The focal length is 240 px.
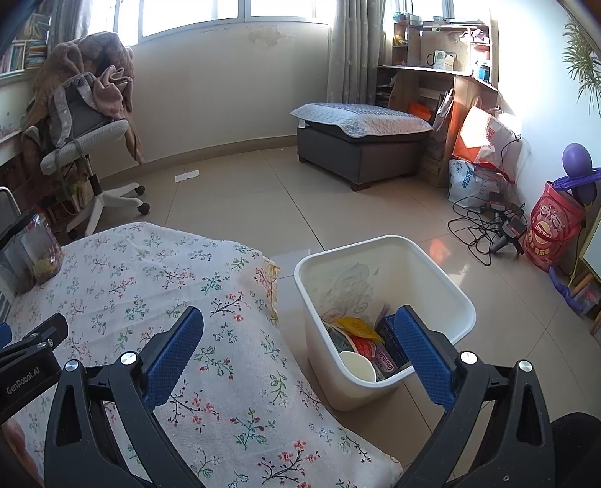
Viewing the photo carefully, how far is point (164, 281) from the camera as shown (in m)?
0.313

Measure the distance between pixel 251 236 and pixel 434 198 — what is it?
940mm

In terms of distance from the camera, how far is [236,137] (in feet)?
5.303

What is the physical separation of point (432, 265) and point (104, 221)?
1.434m

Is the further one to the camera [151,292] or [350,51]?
[350,51]

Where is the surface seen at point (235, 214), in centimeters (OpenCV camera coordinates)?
(-27.3, -12.4, 96.4)

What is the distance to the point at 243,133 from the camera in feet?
5.286

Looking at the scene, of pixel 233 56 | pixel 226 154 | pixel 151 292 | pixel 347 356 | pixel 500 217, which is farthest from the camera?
pixel 226 154

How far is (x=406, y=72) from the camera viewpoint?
124.7 cm

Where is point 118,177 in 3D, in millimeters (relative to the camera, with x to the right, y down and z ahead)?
(-1434, -528, 1401)

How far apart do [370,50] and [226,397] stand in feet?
6.340

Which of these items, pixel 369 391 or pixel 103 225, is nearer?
pixel 369 391

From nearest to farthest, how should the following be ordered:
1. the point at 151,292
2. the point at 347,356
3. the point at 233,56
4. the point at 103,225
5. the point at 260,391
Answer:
the point at 260,391 < the point at 151,292 < the point at 347,356 < the point at 103,225 < the point at 233,56

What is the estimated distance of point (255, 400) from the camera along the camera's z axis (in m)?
0.185

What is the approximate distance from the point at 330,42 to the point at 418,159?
3.269 ft

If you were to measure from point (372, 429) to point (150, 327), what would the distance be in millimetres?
439

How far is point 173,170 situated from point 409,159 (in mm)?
1566

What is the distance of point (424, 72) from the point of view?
1.071 meters

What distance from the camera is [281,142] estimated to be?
172.4 centimetres

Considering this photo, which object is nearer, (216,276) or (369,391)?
(369,391)

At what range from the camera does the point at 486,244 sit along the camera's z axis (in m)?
0.780

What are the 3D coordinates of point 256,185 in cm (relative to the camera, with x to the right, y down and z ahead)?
(-22.9, -30.0, 118.2)

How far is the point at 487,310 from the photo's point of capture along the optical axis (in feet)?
1.768
